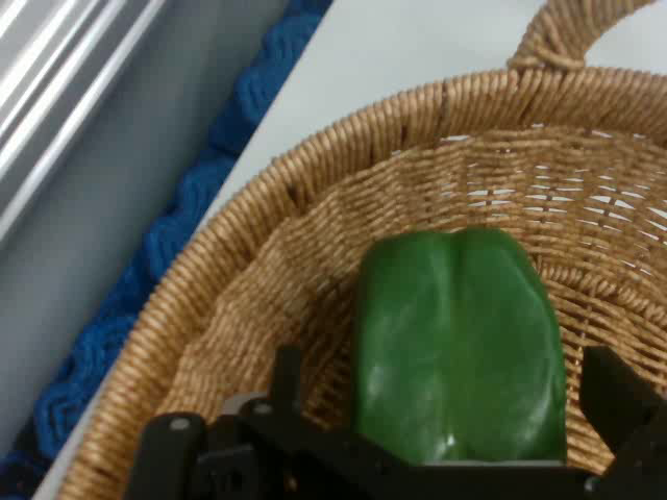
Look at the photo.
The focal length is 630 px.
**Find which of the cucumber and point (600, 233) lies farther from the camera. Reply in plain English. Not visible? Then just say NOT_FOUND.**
NOT_FOUND

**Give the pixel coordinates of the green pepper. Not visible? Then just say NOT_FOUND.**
(459, 344)

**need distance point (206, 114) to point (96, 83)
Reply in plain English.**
The distance of point (206, 114) from point (96, 83) is about 24.1 cm.

